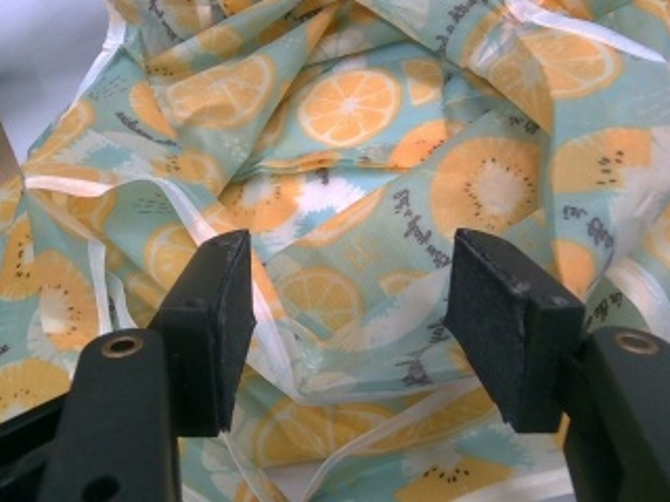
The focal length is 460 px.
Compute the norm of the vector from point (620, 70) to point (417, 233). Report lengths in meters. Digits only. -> 0.075
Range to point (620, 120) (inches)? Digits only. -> 4.7
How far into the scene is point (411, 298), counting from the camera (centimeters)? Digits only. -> 14.1
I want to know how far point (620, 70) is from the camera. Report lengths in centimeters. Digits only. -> 13.2
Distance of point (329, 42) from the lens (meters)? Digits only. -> 0.230
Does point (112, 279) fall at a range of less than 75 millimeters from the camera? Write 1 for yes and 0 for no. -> 0
